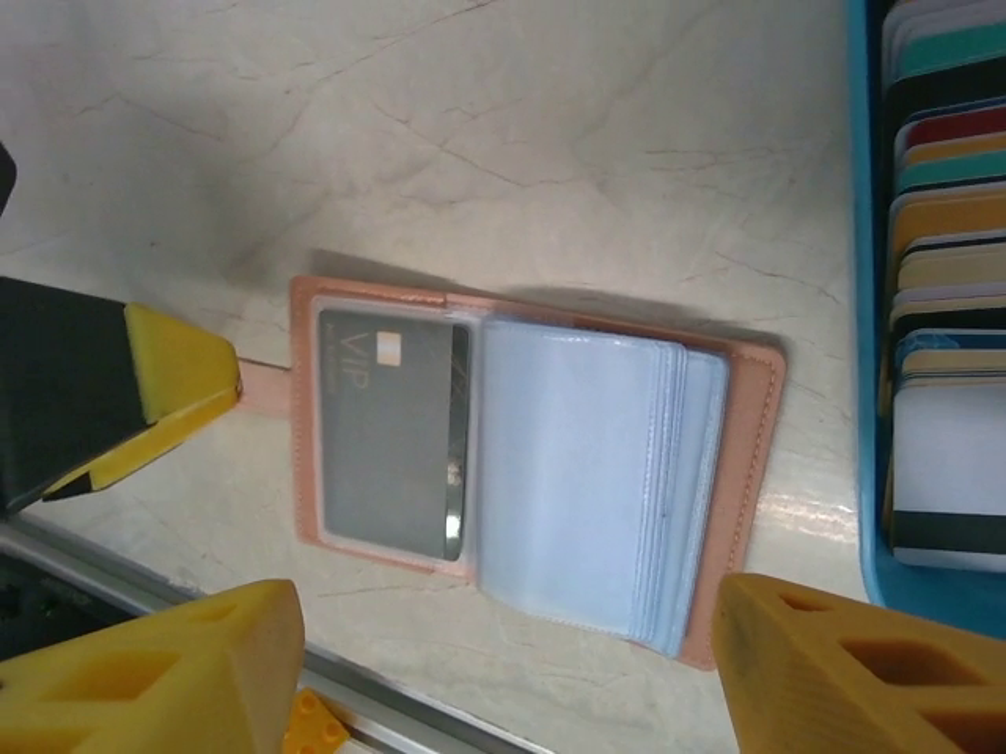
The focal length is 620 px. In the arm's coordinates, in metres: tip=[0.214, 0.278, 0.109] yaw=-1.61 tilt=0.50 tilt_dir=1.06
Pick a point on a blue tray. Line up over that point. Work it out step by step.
Blue tray: at (959, 597)
Where the gripper would land: (646, 432)
Error right in the picture ≈ 0.076 m
Error up in the picture ≈ -0.030 m
Picture right, in the arm's axes = (cos(yaw), sin(yaw)) = (cos(-1.61), sin(-1.61)) = (-0.039, -0.999)
Picture up, in the arm's axes = (-sin(yaw), cos(yaw)) = (0.999, -0.039)
Move = error right × picture right + error up × picture up = 0.076 × (-0.039, -0.999) + (-0.030) × (0.999, -0.039) = (-0.033, -0.075) m
Target = tip + move = (0.214, 0.278) + (-0.033, -0.075) = (0.181, 0.203) m
Length of the move = √((-0.033)² + (-0.075)²) = 0.082 m
Lined up to begin with (within 0.02 m)? 0.082 ≥ 0.02, so no
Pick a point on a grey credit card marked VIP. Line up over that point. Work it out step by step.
Grey credit card marked VIP: at (393, 380)
Where the gripper would land: (646, 432)
Error right in the picture ≈ -0.090 m
Error up in the picture ≈ 0.004 m
Picture right, in the arm's axes = (cos(yaw), sin(yaw)) = (cos(-1.61), sin(-1.61)) = (-0.039, -0.999)
Picture up, in the arm's axes = (-sin(yaw), cos(yaw)) = (0.999, -0.039)
Move = error right × picture right + error up × picture up = -0.090 × (-0.039, -0.999) + 0.004 × (0.999, -0.039) = (0.008, 0.090) m
Target = tip + move = (0.214, 0.278) + (0.008, 0.090) = (0.222, 0.368) m
Length of the move = √(0.008² + 0.090²) = 0.090 m
Lined up to begin with (within 0.02 m)? 0.090 ≥ 0.02, so no
